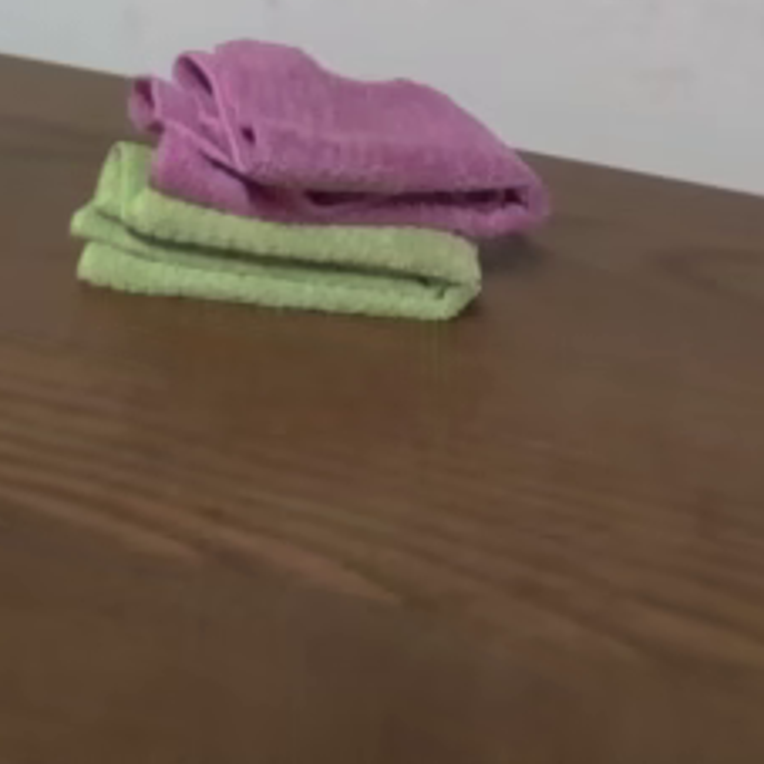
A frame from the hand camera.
Give an estimate of the overall length of the purple towel at 301,146. No need to be exact. Write numbers in words.
Answer: Seven inches.
